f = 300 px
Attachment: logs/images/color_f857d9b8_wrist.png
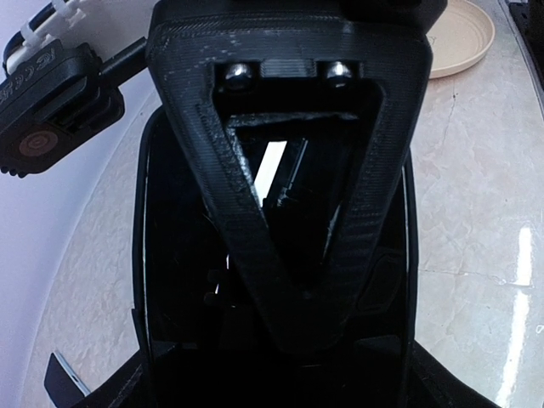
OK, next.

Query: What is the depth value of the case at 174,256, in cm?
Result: Close to 7.0 centimetres.
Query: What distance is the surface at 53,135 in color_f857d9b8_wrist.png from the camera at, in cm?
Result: About 8.2 centimetres.
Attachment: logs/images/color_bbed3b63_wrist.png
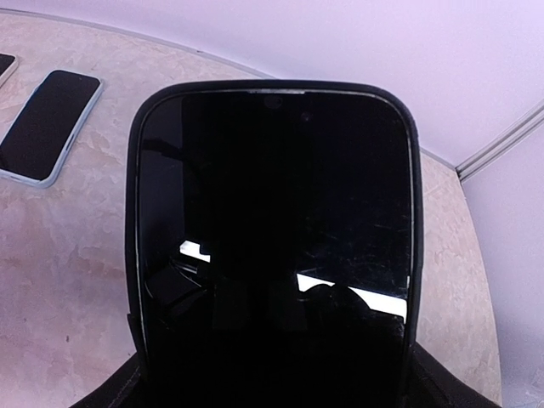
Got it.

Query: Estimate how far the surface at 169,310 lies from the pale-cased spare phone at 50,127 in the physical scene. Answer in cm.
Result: 27.6 centimetres or so.
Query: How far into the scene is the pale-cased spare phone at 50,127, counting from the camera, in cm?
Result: Roughly 23.4 centimetres from the viewpoint.
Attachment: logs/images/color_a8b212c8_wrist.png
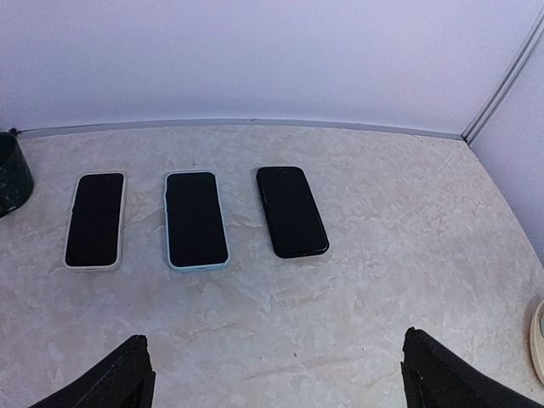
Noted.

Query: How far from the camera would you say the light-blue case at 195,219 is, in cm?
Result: 37.5 centimetres, roughly.
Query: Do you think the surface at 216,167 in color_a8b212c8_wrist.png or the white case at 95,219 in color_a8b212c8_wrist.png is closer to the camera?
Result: the white case at 95,219 in color_a8b212c8_wrist.png
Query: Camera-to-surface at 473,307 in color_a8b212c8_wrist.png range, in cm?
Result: Roughly 39.3 centimetres from the viewpoint.
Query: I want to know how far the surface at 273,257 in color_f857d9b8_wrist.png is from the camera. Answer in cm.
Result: Depth: 6.3 centimetres.
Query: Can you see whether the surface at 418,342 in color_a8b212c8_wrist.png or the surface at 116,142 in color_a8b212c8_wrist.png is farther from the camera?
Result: It's the surface at 116,142 in color_a8b212c8_wrist.png.
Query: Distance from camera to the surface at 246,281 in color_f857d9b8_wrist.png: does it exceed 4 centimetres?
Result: yep
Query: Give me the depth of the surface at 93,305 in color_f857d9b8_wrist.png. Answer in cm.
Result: Close to 36.6 centimetres.
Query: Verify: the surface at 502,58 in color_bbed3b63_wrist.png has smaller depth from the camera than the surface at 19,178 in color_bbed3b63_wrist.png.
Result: nope
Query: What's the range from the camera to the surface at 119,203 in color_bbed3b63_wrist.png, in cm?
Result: 24.9 centimetres or so.
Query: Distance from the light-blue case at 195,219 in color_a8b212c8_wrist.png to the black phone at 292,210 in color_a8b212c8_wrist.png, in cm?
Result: Estimated: 13.4 centimetres.
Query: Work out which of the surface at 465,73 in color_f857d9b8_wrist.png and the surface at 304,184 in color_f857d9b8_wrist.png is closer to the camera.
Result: Going with the surface at 304,184 in color_f857d9b8_wrist.png.
